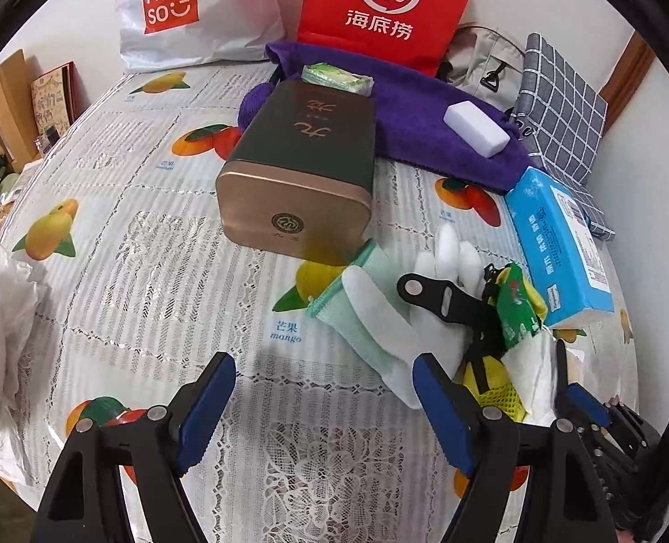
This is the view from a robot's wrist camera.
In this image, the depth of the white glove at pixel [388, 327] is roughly 15 cm.
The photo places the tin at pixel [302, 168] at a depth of 13 cm.
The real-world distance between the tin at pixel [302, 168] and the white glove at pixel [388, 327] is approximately 10 cm.
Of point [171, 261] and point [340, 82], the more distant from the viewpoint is point [340, 82].
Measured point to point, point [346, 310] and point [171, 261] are 11 cm apart.
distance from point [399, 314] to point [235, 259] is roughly 11 cm
